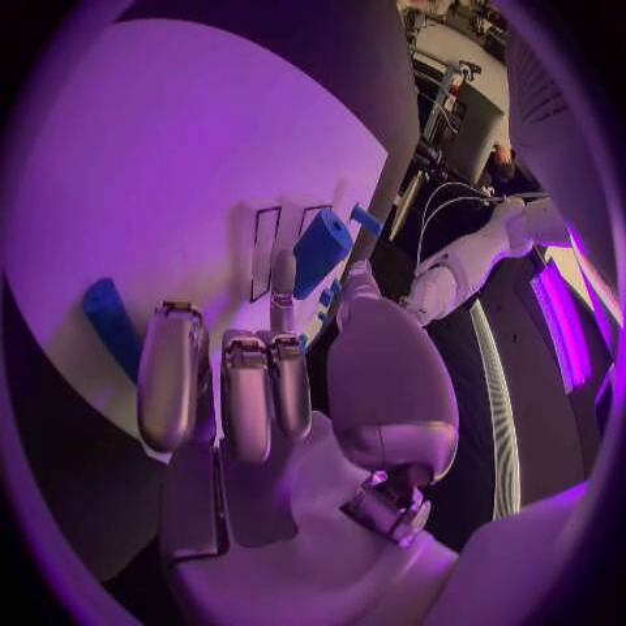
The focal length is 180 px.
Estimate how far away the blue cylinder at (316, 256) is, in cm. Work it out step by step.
True size: about 3.0 cm
Edges: (298, 240), (330, 270)
Apparent size = sqrt((330 - 298)^2 + (270 - 240)^2) = 44 px
Distance from the camera = focal length * true size / apparent size = 180 * 3.0 / 44 = 12.3 cm
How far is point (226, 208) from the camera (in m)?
0.081
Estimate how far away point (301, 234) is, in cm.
12.5
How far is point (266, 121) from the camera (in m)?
0.071
